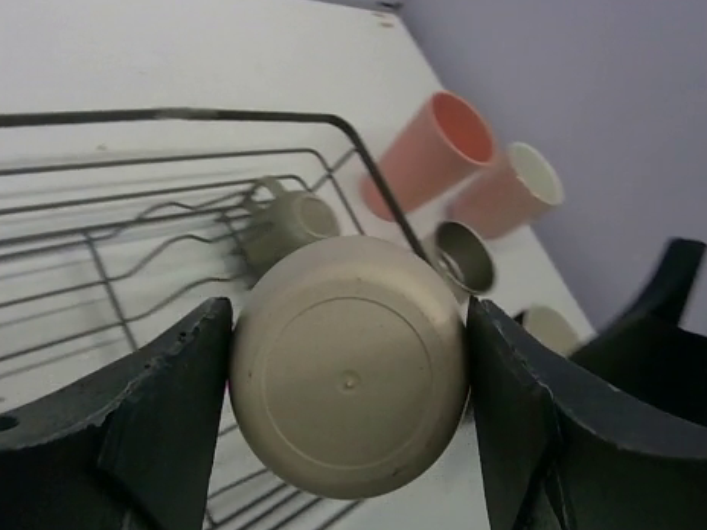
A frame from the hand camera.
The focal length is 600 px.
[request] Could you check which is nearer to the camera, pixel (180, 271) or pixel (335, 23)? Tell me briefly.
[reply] From the camera's viewpoint, the closer of pixel (180, 271) and pixel (335, 23) is pixel (180, 271).
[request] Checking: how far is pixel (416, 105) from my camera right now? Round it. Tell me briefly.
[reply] Along the camera's viewing axis, pixel (416, 105) is 31 inches out.
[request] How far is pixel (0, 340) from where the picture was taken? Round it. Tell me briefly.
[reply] Pixel (0, 340) lies at roughly 14 inches from the camera.
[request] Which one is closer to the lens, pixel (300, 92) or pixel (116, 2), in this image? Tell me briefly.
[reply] Between pixel (300, 92) and pixel (116, 2), the one that comes first in depth is pixel (116, 2).
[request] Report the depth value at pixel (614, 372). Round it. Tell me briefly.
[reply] Pixel (614, 372) is at a depth of 12 inches.
